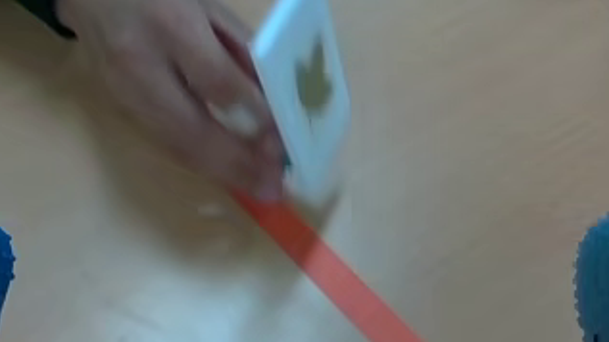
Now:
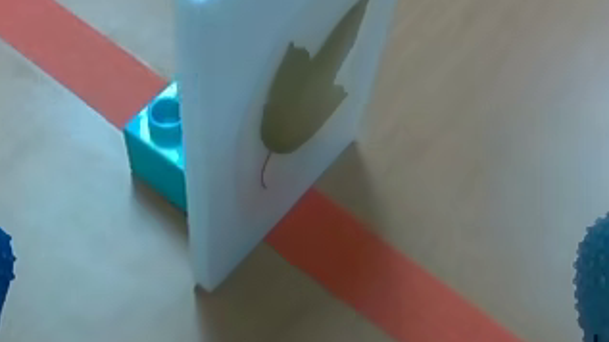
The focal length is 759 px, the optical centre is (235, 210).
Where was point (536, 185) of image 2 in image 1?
[479, 297]
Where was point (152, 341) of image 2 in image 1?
[262, 328]
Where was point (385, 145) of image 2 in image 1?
[400, 261]
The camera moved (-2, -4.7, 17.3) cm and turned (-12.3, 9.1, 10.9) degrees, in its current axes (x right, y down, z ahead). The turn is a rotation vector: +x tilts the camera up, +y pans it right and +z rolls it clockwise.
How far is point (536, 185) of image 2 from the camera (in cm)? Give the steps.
Same point in image 1: (479, 297)
Lens distortion: small
Corrected for the turn = (479, 297) rotated by (12.3, -9.1, -10.9) degrees = (349, 99)
Parallax in x = 349 - 536 = -187 px
Pixels from centre = 349 - 235 = 114 px
Depth = (focal length · move right - pixels from centre · move ahead) / parallax = (759 · (-2) - 114 · 17.3) / (-187) = (-1518 - 1972.2) / (-187) = -3490.2 / (-187) = 18.7 cm
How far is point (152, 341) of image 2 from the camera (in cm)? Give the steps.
Same point in image 1: (262, 328)
Lens distortion: small
Corrected for the turn = (262, 328) rotated by (12.3, -9.1, -10.9) degrees = (148, 169)
Parallax in y = 169 - 341 = -172 px
Pixels from centre = 169 - 210 = -41 px
Depth = (focal length · move down - pixels from centre · move ahead) / parallax = (759 · (-4.7) - (-41) · 17.3) / (-172) = (-3567.3 - (-709.3)) / (-172) = -2858 / (-172) = 16.6 cm
